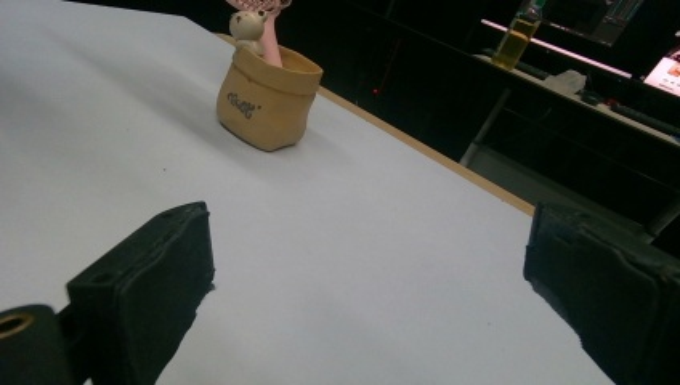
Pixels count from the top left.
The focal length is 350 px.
Work out how far point (334, 299) is from the camera's viewpoint. Answer in cm. Roughly is fine. Leave out the unit. 20
For this image, is the camera closer to point (295, 214) or not, when compared with point (315, 183)? yes
What's the camera's distance to point (242, 84)? Answer in cm. Roughly is fine. Leave out the unit. 29
what depth is point (437, 116) at
Answer in cm. Roughly is fine. Leave out the unit. 170
